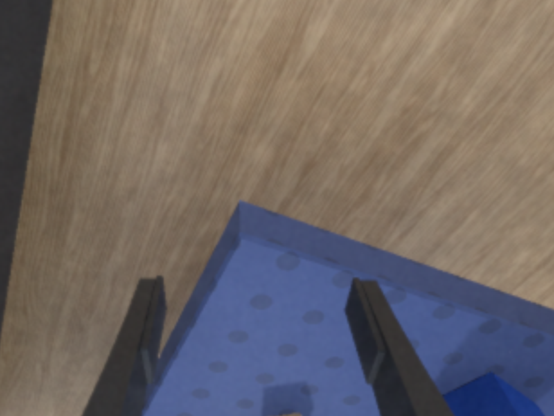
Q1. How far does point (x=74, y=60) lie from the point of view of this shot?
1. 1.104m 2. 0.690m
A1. 2

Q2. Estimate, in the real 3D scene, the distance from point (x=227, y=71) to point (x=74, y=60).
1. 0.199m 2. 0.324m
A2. 2

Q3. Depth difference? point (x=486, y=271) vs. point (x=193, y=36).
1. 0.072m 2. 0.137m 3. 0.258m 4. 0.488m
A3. 4

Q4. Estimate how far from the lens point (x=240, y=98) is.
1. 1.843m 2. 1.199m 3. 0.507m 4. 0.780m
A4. 4

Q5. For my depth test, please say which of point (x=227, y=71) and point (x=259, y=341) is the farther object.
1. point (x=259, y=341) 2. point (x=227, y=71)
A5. 2

